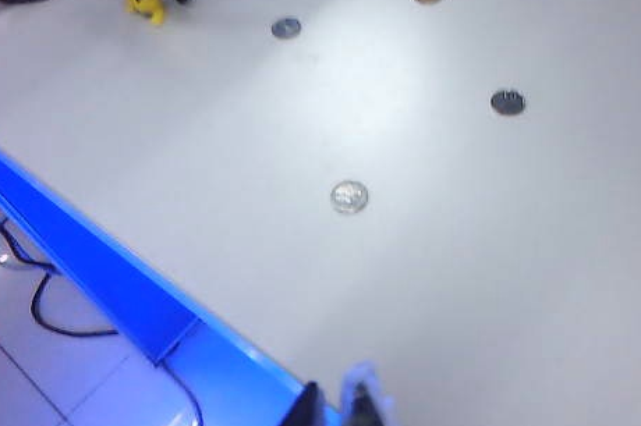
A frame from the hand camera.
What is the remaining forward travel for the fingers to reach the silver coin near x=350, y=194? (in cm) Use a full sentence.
Along the tool axis, the silver coin near x=350, y=194 sits beyond the tool tip by 19.6 cm.
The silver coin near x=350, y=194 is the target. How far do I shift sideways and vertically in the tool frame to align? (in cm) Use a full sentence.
In the gripper's own frame, pointing the fingers straight at the silver coin near x=350, y=194 calls for a shift of 1.7 cm to the left and 10.6 cm down.
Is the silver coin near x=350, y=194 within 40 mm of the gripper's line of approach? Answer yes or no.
no
